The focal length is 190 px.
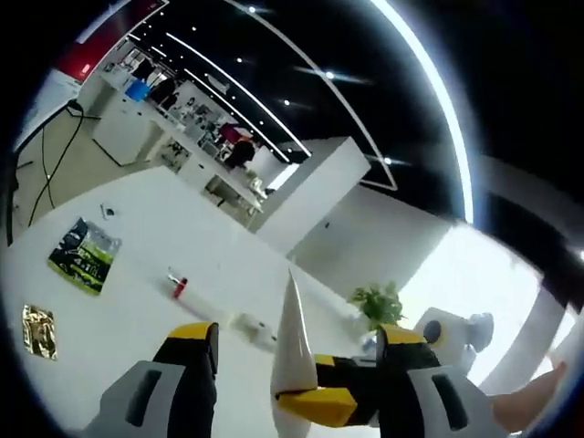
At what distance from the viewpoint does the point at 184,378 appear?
50 mm

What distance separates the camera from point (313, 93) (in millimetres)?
2635

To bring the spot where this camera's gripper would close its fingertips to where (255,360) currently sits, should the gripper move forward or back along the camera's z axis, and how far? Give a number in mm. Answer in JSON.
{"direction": "forward", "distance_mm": 215}

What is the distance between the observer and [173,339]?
0.237ft

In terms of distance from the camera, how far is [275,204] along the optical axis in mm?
2931

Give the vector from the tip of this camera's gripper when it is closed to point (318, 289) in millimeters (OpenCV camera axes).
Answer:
(129, 299, 1128)

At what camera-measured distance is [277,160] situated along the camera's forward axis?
502.8cm

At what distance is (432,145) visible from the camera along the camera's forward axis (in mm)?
1801

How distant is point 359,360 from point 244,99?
5.945 metres

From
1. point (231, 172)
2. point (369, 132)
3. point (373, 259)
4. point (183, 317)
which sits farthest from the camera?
point (231, 172)

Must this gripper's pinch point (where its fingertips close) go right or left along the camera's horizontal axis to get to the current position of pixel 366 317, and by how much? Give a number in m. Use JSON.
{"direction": "right", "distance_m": 0.386}

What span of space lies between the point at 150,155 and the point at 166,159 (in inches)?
44.97

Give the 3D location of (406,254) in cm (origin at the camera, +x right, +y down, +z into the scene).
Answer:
(156.7, 24.4, 250.0)

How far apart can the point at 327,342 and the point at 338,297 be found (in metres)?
0.857

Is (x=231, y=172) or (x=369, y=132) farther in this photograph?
(x=231, y=172)

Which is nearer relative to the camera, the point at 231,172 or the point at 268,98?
the point at 231,172

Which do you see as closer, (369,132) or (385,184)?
(369,132)

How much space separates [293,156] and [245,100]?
221.2 centimetres

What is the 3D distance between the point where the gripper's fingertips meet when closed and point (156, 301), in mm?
295

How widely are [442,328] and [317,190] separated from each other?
286.8cm

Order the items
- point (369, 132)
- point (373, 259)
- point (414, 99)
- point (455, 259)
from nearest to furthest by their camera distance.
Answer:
1. point (414, 99)
2. point (455, 259)
3. point (369, 132)
4. point (373, 259)

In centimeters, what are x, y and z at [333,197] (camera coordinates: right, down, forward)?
(55.0, -63.6, 300.7)

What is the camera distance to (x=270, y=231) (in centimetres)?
291.0

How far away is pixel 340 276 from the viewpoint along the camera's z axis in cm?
302.6

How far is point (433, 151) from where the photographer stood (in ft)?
6.048

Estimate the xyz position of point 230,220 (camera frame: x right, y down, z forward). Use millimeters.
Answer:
(-384, -95, 1030)

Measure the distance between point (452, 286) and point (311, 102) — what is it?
3689 millimetres
